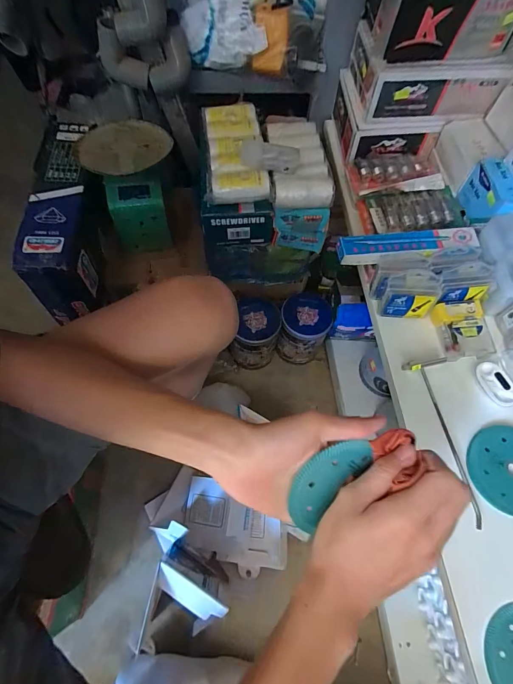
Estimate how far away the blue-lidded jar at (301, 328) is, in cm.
80.6
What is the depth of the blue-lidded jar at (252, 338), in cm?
78.2
